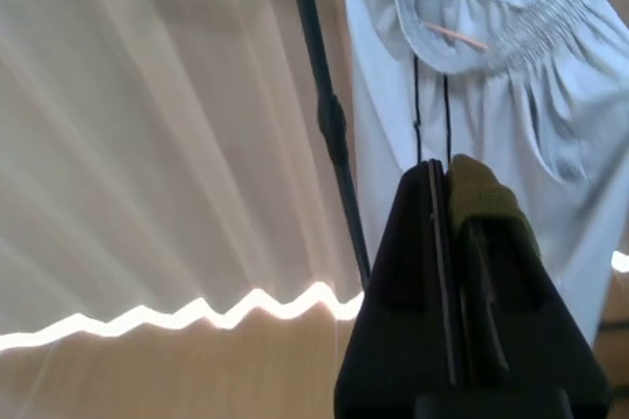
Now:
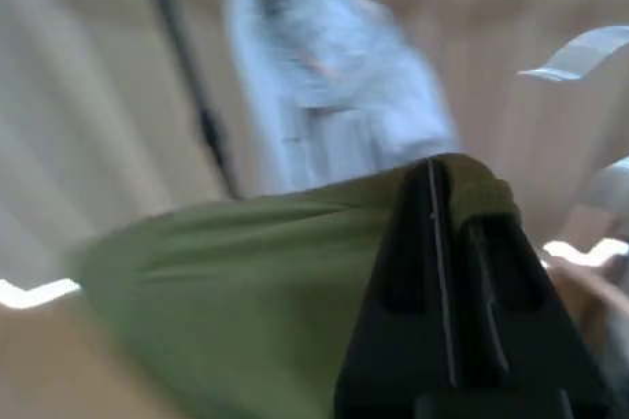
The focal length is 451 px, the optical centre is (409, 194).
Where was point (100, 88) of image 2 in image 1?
[191, 101]
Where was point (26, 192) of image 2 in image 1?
[112, 222]
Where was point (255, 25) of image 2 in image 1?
out of view
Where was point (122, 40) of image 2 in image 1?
[216, 46]
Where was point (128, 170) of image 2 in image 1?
[213, 190]
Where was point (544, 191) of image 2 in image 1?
out of view
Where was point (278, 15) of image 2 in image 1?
out of view
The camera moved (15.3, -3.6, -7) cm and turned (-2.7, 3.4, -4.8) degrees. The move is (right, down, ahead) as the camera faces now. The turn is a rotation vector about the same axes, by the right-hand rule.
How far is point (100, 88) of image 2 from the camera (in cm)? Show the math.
In image 1: (191, 101)
Lens distortion: small
Without the rotation = (191, 101) rotated by (2.7, -3.4, 4.8) degrees = (164, 55)
Parallax in x = 164 - 100 = 64 px
Pixels from centre = 164 - 409 = -245 px
Depth = (focal length * move right - pixels from centre * move ahead) / parallax = (451 * 15.3 - (-245) * (-7)) / 64 = (6900.3 - 1715) / 64 = 5185.3 / 64 = 81.0 cm
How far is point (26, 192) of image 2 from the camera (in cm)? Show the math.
In image 1: (112, 222)
Lens distortion: small
Without the rotation = (112, 222) rotated by (2.7, -3.4, 4.8) degrees = (72, 174)
Parallax in x = 72 - 26 = 46 px
Pixels from centre = 72 - 409 = -337 px
Depth = (focal length * move right - pixels from centre * move ahead) / parallax = (451 * 15.3 - (-337) * (-7)) / 46 = (6900.3 - 2359) / 46 = 4541.3 / 46 = 98.7 cm
